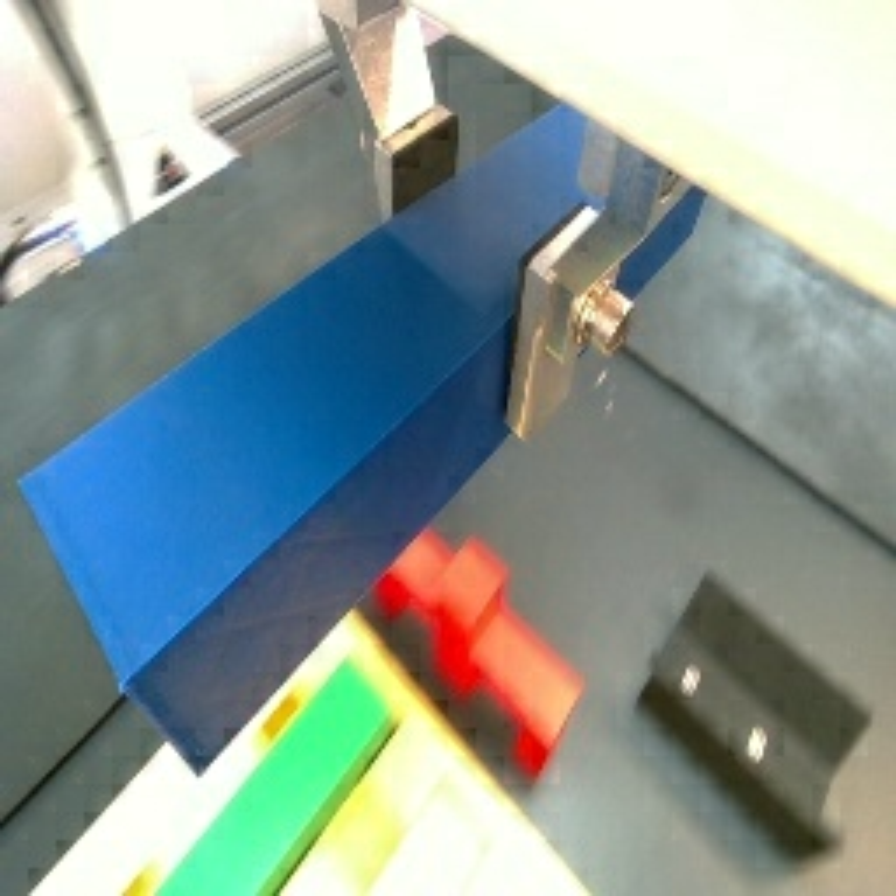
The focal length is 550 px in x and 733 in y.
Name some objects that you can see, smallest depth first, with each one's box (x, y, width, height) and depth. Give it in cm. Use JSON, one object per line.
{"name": "green block", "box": [158, 662, 234, 234], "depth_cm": 28.0}
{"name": "red plastic part", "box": [374, 528, 210, 249], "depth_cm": 34.4}
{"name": "black metal bracket", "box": [640, 578, 232, 280], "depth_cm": 38.5}

